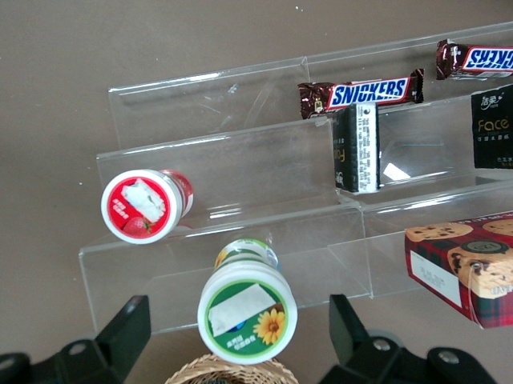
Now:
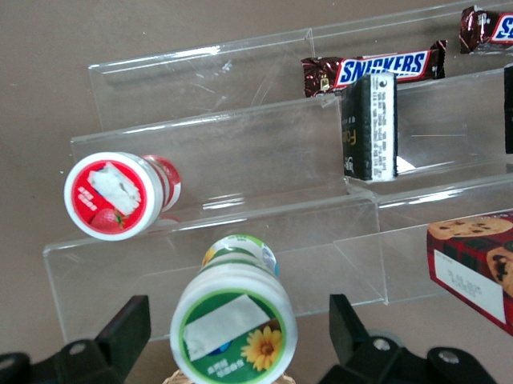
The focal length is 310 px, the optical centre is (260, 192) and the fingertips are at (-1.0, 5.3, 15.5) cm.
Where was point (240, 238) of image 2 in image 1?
[248, 241]
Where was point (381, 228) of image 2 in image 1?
[366, 233]
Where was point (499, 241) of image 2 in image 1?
[459, 242]
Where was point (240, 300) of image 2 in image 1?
[253, 287]
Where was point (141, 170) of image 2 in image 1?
[166, 185]
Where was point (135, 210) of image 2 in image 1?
[161, 218]
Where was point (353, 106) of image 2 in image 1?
[342, 129]
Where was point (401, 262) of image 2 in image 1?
[384, 262]
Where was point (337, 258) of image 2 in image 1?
[330, 258]
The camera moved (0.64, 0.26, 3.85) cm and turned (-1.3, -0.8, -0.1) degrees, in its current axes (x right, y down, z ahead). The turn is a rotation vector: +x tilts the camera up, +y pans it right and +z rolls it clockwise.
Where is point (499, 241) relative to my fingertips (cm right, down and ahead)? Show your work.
Same point in image 1: (459, 242)
Lens distortion: small
Without the rotation = (459, 242) rotated by (1.3, 0.8, 0.1) degrees = (464, 236)
Shift in x = 464 - 499 = -35 px
Pixels from centre = 464 - 260 = 204 px
Depth = (focal length · move right - pixels from centre · move ahead) / shift = (310 · 0.64 - 204 · 3.85) / (-35) = (198.4 - 785.4) / (-35) = -587 / (-35) = 16.8 cm
Right of the camera ≈ 13.2 cm
Down from the camera ≈ 2.7 cm
From the fingertips = (right, down, depth) - fingertips = (13.2, 2.7, 16.8) - (-1.0, 5.3, 15.5) = (14.2, -2.6, 1.3) cm
Would the fingertips close on that exact spot? no
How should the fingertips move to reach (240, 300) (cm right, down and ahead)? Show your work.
Same point in image 1: (253, 287)
Lens distortion: small
Without the rotation = (253, 287) rotated by (1.3, 0.8, 0.1) degrees = (257, 279)
Shift in y = 279 - 300 = -21 px
Pixels from centre = 279 - 192 = 87 px
Depth = (focal length · move down - pixels from centre · move ahead) / shift = (310 · 0.26 - 87 · 3.85) / (-21) = (80.6 - 334.95) / (-21) = -254.35 / (-21) = 12.1 cm
Right of the camera = (x - centre x) · depth / focal length = (240 - 260) · 12.1 / 310 = -0.8 cm
Down from the camera = (y - centre y) · depth / focal length = (300 - 192) · 12.1 / 310 = 4.2 cm
From the fingertips = (right, down, depth) - fingertips = (-0.8, 4.2, 12.1) - (-1.0, 5.3, 15.5) = (0.2, -1.1, -3.4) cm
Would the fingertips close on that exact spot? maybe
